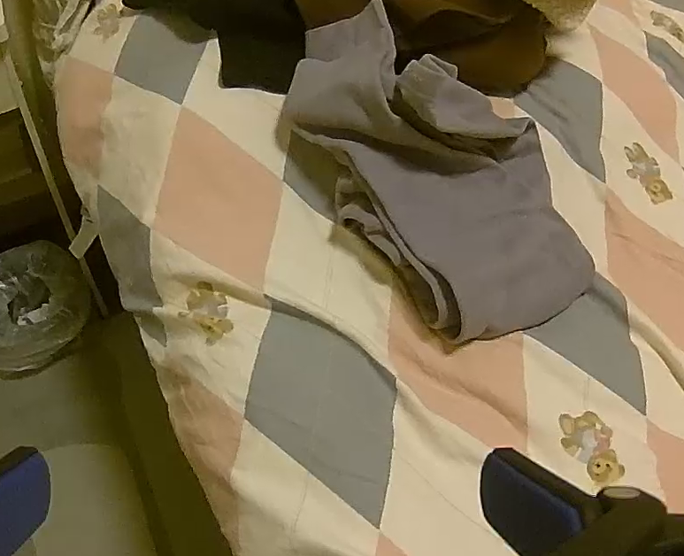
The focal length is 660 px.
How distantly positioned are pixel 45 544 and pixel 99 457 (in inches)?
6.96

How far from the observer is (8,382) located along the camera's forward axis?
110.5cm

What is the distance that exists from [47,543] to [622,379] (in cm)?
88.8

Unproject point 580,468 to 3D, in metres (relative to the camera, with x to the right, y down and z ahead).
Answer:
(0.190, 0.147, 0.487)

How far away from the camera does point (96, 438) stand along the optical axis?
1.05 meters

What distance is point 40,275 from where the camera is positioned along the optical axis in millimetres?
1144

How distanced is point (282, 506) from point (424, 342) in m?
0.17

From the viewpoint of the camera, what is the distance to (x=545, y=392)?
520 mm

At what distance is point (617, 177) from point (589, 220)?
74 mm

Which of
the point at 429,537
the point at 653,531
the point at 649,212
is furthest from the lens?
the point at 649,212

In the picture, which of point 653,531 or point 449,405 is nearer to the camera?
point 653,531

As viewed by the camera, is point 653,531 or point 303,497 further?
point 303,497

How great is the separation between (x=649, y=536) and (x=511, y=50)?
61.2 centimetres

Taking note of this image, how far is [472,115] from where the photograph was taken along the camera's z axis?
0.53 m

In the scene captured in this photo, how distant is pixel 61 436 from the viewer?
105.3 centimetres

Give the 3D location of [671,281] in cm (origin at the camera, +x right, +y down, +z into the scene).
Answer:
(33.3, 0.1, 61.3)

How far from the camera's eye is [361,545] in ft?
1.39

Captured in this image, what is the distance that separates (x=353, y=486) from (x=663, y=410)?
29.1cm

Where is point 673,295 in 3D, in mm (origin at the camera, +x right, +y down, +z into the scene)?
(330, 14, 602)

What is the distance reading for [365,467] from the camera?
0.46 metres

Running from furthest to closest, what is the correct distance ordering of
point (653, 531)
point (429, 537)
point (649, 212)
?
point (649, 212) > point (429, 537) > point (653, 531)

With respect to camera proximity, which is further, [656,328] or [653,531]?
[656,328]

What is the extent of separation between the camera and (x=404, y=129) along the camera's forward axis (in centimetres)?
51.6
